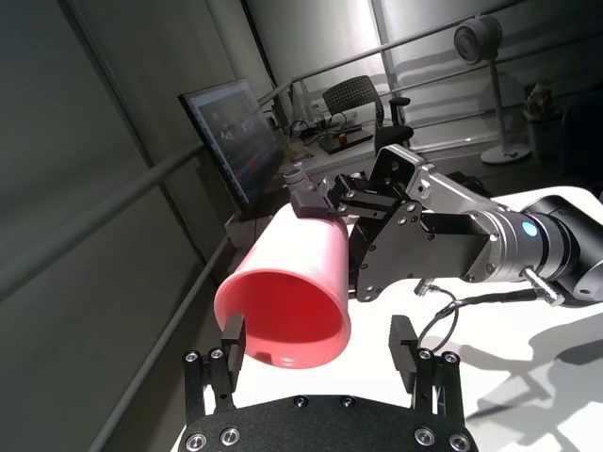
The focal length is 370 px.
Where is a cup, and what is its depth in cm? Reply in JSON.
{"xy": [287, 287], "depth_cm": 22.0}
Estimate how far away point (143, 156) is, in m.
1.362
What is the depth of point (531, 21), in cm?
285.4
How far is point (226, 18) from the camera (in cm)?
265.1
